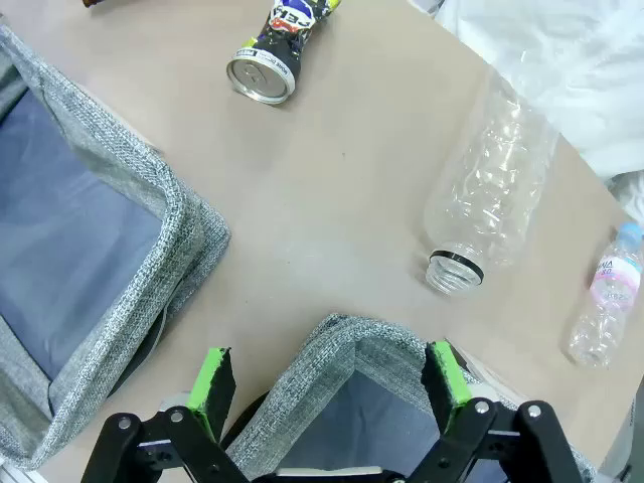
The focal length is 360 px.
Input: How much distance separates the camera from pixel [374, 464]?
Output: 0.246 m
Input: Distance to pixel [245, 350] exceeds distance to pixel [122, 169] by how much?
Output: 0.074 m
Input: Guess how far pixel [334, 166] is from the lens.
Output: 0.285 m
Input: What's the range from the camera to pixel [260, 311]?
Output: 0.259 m
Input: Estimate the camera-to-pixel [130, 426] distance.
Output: 0.084 m
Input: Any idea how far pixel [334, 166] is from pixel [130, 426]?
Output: 0.241 m
